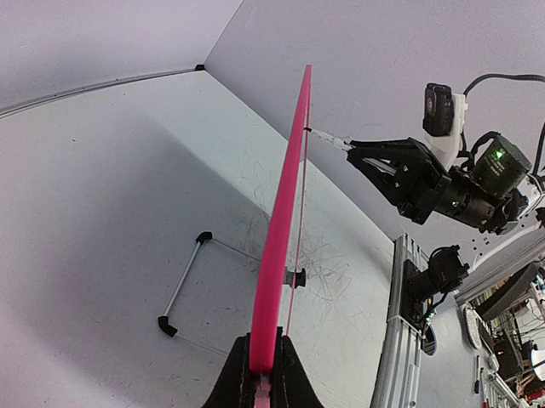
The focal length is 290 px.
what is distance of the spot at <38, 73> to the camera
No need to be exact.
roughly 34 centimeters

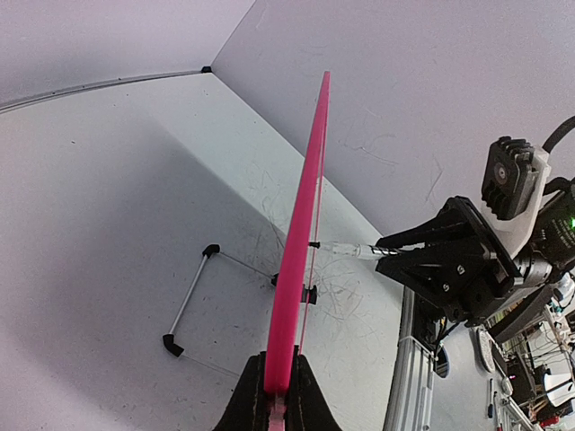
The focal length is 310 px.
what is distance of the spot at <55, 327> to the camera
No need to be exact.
roughly 21 centimeters

